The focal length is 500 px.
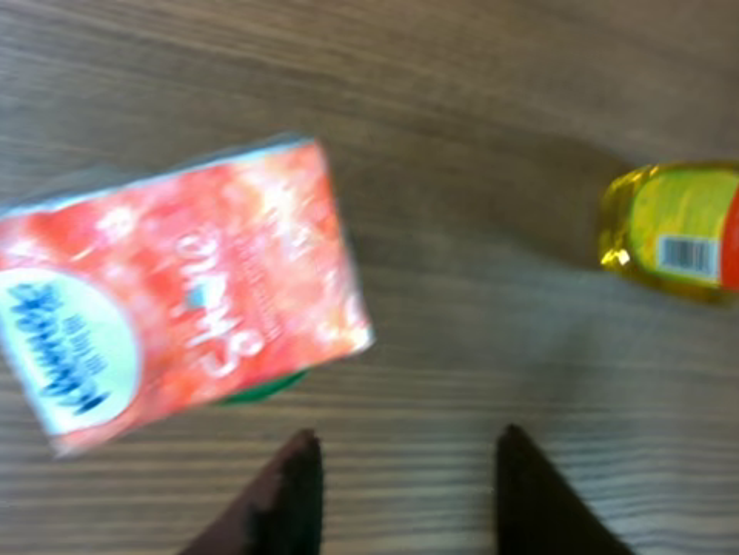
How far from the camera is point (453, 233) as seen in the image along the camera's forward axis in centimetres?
24.2

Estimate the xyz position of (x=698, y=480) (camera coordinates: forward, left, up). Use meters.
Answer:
(0.313, -0.220, -0.136)

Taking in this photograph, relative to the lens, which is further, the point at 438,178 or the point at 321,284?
the point at 438,178

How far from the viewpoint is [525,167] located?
245 millimetres

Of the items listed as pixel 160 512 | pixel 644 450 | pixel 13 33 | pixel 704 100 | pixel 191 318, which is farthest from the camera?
pixel 644 450

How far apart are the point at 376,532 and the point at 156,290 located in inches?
8.16

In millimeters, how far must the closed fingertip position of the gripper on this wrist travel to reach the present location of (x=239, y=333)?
46

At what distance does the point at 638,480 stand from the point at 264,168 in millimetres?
310

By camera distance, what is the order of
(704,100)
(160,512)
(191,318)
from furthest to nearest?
(704,100)
(160,512)
(191,318)

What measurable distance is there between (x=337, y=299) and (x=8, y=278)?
6.4 centimetres

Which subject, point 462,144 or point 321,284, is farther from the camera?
point 462,144

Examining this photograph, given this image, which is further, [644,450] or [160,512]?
[644,450]

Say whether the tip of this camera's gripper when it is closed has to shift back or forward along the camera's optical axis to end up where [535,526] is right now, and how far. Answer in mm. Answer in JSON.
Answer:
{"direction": "back", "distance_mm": 30}

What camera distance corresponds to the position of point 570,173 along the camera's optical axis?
25.2 centimetres

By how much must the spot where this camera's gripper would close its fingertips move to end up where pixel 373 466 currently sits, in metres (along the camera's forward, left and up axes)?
(0.159, 0.005, -0.062)

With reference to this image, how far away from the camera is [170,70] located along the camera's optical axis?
20.3cm

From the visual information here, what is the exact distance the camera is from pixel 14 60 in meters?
0.19

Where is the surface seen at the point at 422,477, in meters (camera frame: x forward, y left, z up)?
(0.262, -0.028, -0.105)

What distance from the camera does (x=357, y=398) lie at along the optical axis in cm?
24.5

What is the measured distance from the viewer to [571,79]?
24.4 cm

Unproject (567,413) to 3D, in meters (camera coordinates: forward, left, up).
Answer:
(0.277, -0.114, -0.078)

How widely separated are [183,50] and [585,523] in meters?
0.21

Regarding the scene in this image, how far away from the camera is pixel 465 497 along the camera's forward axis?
27.0 cm

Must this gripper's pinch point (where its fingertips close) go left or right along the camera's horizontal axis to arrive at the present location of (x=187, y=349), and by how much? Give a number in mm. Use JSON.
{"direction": "left", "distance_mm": 47}

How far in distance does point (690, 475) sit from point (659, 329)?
0.11 metres

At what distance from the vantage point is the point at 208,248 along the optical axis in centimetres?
10.8

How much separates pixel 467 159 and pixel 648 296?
140 millimetres
